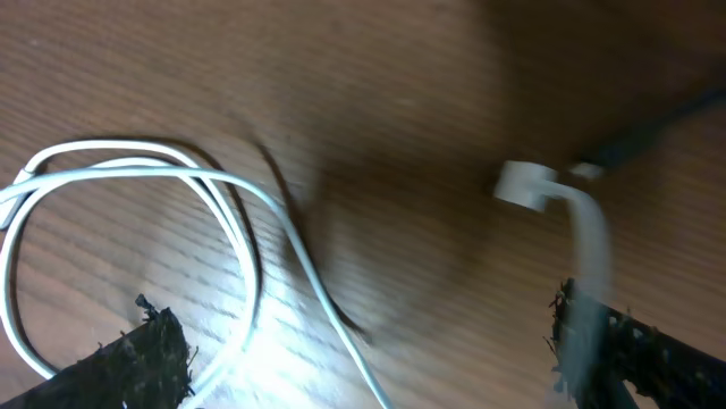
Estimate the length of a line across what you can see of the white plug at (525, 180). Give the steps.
Actual size ≈ 1.6 cm
Opposite edges: (518, 204), (532, 163)
Size in pixels = √((532 − 518)² + (204 − 163)²) = 43 px
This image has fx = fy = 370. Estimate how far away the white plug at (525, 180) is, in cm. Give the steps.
Depth = focal length × actual size ÷ size in pixels = 370 × 1.6 ÷ 43 = 13.8 cm
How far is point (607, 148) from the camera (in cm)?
13.7
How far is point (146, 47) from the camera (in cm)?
14.1
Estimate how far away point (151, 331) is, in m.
0.082
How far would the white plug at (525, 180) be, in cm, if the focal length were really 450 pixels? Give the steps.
Depth = focal length × actual size ÷ size in pixels = 450 × 1.6 ÷ 43 = 16.7 cm
